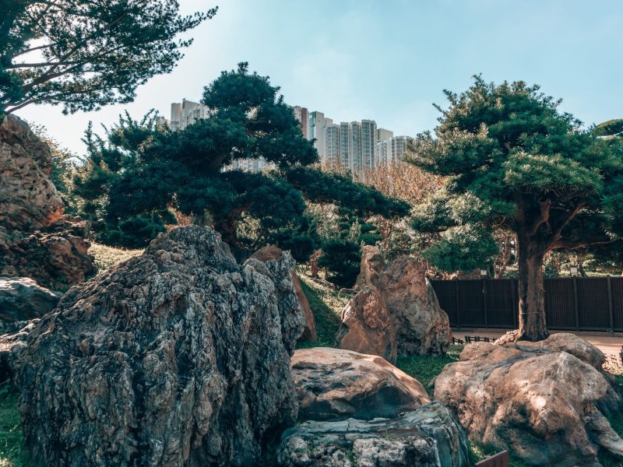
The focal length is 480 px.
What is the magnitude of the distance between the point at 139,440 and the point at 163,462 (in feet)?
1.06

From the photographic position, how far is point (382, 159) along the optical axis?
179 ft

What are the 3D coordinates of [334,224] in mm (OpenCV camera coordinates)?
(1106, -433, 23182)

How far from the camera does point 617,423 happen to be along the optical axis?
9190 millimetres

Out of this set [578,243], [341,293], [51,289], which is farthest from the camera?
[341,293]

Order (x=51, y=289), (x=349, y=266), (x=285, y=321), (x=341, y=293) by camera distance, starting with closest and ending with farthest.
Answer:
(x=285, y=321) → (x=51, y=289) → (x=341, y=293) → (x=349, y=266)

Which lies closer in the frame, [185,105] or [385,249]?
[385,249]

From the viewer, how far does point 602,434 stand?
7856mm

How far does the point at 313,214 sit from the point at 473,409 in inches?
724

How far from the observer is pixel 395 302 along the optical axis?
42.3 ft

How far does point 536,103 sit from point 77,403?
14165mm

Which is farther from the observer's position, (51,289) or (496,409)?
(51,289)

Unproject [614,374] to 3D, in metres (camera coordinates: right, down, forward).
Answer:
(7.08, 3.31, 11.28)

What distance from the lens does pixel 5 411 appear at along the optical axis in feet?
20.7

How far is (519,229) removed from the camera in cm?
1430

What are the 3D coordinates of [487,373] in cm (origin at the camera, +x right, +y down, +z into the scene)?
(325, 260, 889)

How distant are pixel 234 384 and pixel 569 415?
203 inches

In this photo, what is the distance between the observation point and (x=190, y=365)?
529cm

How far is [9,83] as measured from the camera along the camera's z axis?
11370 mm

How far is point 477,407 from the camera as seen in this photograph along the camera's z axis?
27.3ft

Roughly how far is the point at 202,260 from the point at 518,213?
10.00 meters

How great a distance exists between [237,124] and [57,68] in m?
7.45

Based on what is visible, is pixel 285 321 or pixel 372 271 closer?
pixel 285 321
